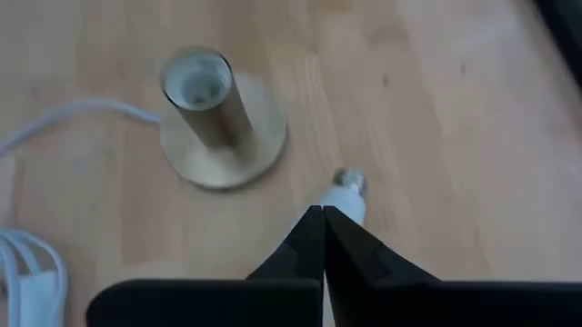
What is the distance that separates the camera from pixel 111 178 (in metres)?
0.23

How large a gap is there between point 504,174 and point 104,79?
0.34m

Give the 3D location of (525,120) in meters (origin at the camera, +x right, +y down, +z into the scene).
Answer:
(0.190, -0.037, 0.240)

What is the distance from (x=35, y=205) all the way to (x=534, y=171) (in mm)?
384

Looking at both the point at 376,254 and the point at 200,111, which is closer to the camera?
the point at 376,254

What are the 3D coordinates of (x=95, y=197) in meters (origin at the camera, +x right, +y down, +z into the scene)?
(-0.152, 0.025, 0.224)

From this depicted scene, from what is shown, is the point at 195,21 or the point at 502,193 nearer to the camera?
the point at 502,193

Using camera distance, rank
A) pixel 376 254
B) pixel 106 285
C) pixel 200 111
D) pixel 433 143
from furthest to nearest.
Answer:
1. pixel 433 143
2. pixel 106 285
3. pixel 200 111
4. pixel 376 254

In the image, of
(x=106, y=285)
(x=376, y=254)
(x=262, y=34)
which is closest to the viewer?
(x=376, y=254)

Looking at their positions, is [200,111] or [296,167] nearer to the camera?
[200,111]

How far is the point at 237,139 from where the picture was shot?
22.1 cm

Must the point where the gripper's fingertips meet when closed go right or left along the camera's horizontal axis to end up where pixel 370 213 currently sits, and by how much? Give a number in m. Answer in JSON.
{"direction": "right", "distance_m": 0.046}

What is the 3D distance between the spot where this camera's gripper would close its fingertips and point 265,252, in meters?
0.12

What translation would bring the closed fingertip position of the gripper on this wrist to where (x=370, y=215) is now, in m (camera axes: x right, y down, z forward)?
(0.046, 0.019, 0.109)

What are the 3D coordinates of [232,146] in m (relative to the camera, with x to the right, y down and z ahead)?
(-0.047, -0.014, 0.228)

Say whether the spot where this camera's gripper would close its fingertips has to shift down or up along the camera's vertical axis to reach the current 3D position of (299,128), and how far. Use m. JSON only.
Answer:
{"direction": "up", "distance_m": 0.048}

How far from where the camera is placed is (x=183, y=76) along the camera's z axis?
163 millimetres

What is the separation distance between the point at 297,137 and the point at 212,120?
0.08m

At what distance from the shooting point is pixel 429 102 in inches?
9.67

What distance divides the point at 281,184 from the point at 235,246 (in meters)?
0.06

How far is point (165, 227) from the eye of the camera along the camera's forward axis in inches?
8.54

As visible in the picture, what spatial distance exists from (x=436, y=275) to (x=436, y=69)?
0.17 m

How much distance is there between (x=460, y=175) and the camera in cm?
22.6

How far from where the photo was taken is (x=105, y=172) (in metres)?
0.23

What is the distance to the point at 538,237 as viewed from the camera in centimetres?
21.2

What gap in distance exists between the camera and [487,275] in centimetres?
20.5

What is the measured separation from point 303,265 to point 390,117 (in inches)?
8.00
